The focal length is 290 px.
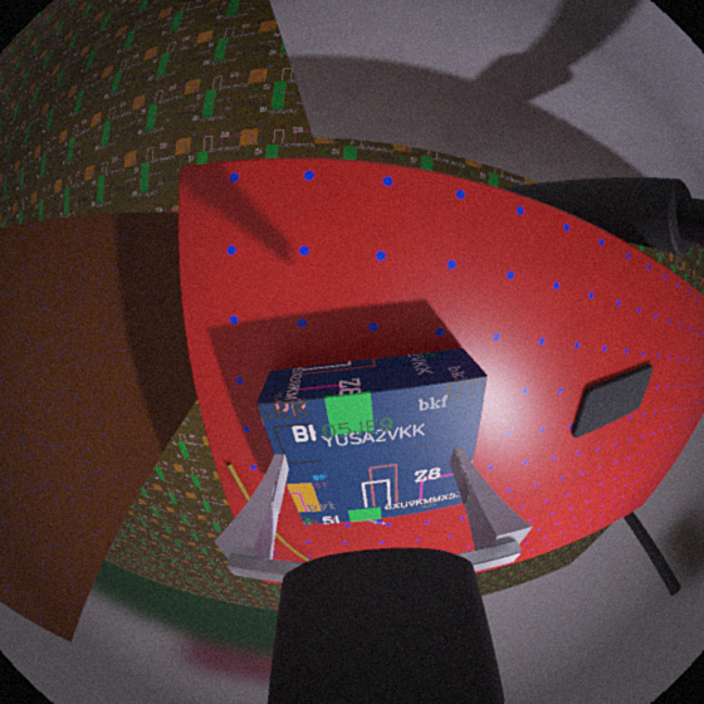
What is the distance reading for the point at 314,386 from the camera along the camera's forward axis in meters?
0.180

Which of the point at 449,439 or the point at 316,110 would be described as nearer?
the point at 449,439

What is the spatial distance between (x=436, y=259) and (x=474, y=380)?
8.3 cm

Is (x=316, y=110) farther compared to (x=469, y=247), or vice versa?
(x=316, y=110)

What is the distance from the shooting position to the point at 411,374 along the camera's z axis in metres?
0.181

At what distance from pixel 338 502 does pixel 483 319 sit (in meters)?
0.183

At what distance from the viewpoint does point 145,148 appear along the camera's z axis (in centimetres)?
76.6

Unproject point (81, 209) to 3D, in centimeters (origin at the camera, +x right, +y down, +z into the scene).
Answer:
(-131.5, -69.3, 82.0)

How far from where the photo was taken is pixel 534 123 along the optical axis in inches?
16.96

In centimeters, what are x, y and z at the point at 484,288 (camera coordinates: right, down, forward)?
(9.5, -4.6, 18.8)

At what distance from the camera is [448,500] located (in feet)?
0.722

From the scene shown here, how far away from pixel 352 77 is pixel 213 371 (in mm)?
628

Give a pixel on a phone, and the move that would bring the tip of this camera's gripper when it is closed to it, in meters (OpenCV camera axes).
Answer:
(611, 400), offset (0.295, 0.005, 0.107)

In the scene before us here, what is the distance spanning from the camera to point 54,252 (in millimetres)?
263

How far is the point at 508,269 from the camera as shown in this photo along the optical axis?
182mm

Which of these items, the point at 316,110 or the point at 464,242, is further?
the point at 316,110

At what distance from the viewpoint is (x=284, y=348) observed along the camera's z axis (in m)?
0.201

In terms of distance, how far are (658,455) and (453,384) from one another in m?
0.671

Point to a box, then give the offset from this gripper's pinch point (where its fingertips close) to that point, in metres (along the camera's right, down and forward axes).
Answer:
(374,433), offset (0.006, 0.001, 0.053)
